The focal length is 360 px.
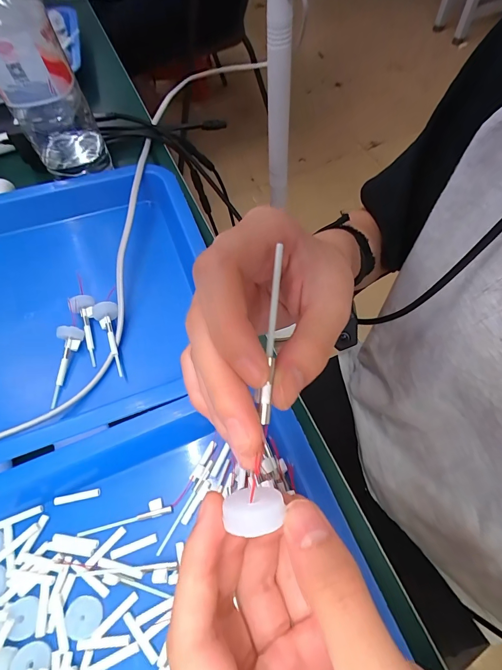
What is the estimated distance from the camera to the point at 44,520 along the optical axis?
0.799ft

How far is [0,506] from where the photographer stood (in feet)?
0.817

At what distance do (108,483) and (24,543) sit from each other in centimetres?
6.1

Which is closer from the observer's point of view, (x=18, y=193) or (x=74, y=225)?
(x=18, y=193)

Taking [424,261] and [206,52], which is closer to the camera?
[424,261]

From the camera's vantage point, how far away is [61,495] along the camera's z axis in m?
0.251

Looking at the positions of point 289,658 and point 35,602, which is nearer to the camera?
point 289,658

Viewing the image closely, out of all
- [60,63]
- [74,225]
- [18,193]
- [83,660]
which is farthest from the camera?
[74,225]

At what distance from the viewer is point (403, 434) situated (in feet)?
1.302

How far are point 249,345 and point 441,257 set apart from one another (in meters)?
0.225

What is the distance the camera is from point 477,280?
23.4 cm

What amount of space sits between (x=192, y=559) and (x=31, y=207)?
0.367 m

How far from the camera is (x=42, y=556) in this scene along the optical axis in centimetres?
23.1

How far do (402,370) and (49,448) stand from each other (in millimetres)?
300

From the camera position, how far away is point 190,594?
4.29 inches

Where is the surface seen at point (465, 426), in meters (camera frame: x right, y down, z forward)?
(0.176, 0.075, 0.293)

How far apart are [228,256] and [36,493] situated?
0.240 meters

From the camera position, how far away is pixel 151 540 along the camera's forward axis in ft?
0.772

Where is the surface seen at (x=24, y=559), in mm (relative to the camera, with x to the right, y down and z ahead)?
(-147, 145, 231)

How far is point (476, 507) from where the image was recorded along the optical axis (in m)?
0.290

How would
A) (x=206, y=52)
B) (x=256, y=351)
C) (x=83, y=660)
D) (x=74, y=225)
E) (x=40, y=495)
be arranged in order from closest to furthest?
(x=256, y=351), (x=83, y=660), (x=40, y=495), (x=74, y=225), (x=206, y=52)

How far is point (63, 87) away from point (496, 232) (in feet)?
1.135

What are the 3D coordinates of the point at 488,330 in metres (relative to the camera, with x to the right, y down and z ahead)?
(0.153, -0.003, 0.229)
